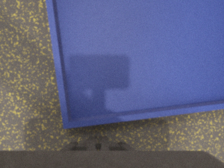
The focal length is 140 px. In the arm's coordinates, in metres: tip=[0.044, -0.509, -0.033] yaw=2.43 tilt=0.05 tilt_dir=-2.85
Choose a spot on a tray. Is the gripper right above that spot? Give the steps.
Tray: at (149, 52)
Going straight down, the gripper lands at: (98, 143)
Offset right in the image ≈ 0.055 m
Offset up in the image ≈ 0.102 m
Image right, in the arm's axes = (cos(yaw), sin(yaw)) = (cos(2.43), sin(2.43)) = (-0.757, 0.653)
Image up, in the arm's axes = (-sin(yaw), cos(yaw)) = (-0.653, -0.757)
Move = offset right · image right + offset up · image up = 0.055 · (-0.757, 0.653) + 0.102 · (-0.653, -0.757) = (-0.108, -0.041) m
Target = tip + move = (0.044, -0.509) + (-0.108, -0.041) = (-0.064, -0.550) m
Distance to move = √((-0.108)² + (-0.041)²) = 0.116 m
Lined up (within 0.02 m)? 0.116 ≥ 0.02, so no
